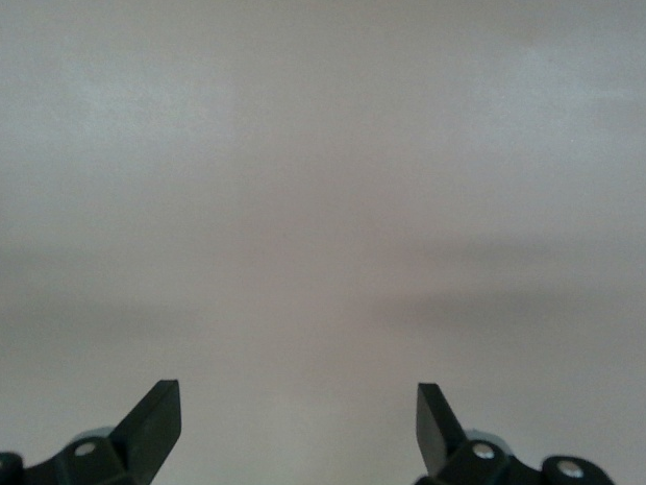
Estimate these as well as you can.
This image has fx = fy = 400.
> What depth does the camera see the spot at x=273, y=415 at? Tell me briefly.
Estimated at 22.5 in.
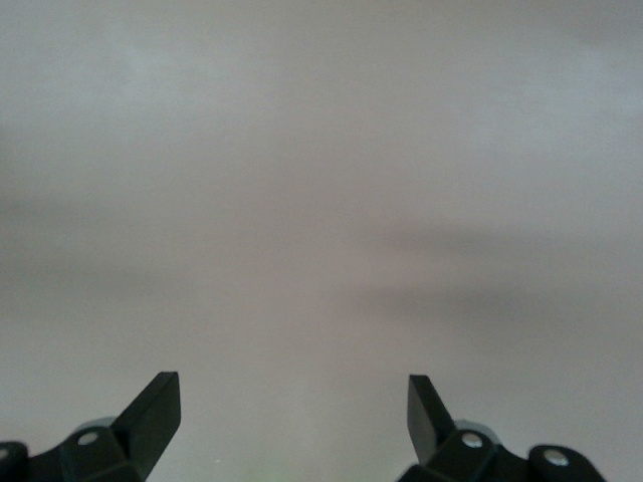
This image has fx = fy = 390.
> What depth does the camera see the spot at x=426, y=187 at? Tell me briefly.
Estimated at 19.3 in.
